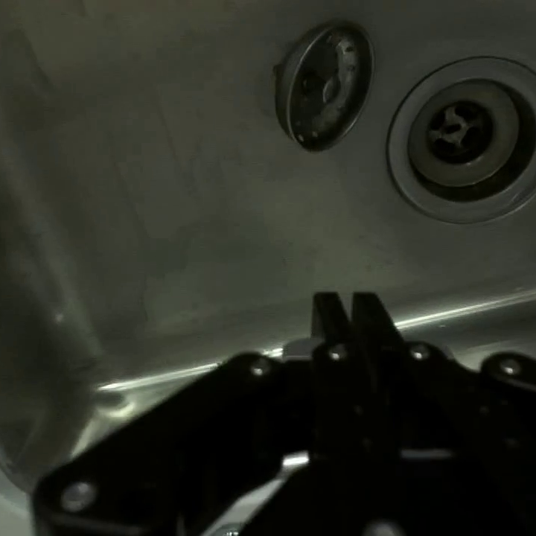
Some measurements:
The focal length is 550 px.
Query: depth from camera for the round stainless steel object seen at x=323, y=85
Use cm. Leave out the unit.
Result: 33.6
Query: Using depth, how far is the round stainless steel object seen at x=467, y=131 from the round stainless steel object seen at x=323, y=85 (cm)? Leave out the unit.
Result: 12.2
